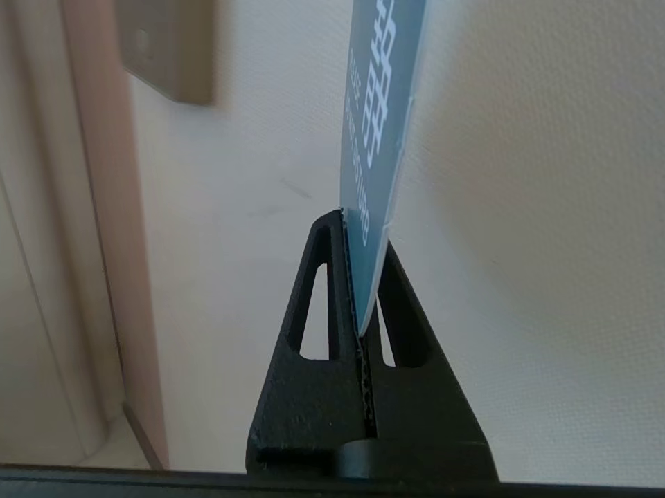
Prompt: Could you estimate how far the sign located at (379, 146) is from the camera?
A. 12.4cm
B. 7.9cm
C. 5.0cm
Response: B

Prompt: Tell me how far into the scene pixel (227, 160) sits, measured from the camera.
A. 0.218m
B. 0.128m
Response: A

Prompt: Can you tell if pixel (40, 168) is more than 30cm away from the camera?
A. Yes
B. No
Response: A

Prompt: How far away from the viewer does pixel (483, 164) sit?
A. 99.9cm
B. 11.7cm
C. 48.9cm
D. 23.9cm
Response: B

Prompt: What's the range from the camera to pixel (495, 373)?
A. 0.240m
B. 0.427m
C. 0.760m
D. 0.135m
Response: D

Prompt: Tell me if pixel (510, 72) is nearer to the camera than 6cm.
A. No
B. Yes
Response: A

